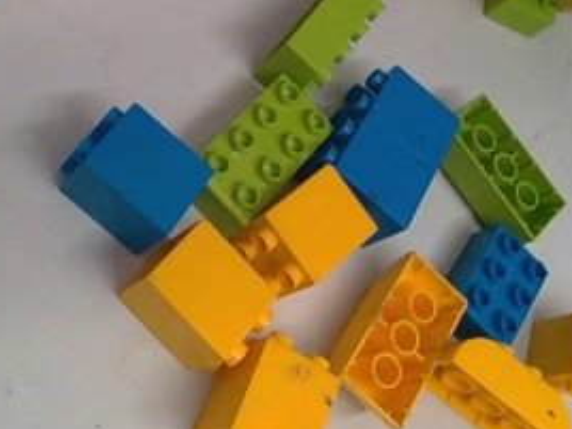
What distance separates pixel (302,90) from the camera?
348 millimeters

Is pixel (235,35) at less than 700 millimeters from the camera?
yes

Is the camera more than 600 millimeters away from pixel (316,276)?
no

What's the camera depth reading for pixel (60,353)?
286 millimeters

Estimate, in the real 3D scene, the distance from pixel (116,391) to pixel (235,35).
158 millimeters

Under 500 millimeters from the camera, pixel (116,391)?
yes

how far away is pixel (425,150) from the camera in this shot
352 millimeters

